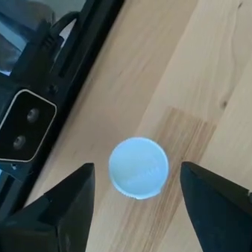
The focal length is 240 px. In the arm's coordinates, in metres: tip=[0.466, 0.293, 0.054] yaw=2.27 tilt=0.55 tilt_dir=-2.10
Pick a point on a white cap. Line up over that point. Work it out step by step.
White cap: at (138, 168)
Going straight down, the gripper lands at: (139, 174)
Gap right in the picture ≈ 0.001 m
Gap up in the picture ≈ 0.002 m
Picture right, in the arm's axes = (cos(yaw), sin(yaw)) = (cos(2.27), sin(2.27)) = (-0.644, 0.765)
Picture up, in the arm's axes = (-sin(yaw), cos(yaw)) = (-0.765, -0.644)
Move = gap right × picture right + gap up × picture up = 0.001 × (-0.644, 0.765) + 0.002 × (-0.765, -0.644) = (-0.002, -0.001) m
Target = tip + move = (0.466, 0.293) + (-0.002, -0.001) = (0.464, 0.292) m
Length of the move = √((-0.002)² + (-0.001)²) = 0.002 m
Lined up already (within 0.02 m)? 0.002 < 0.02, so yes
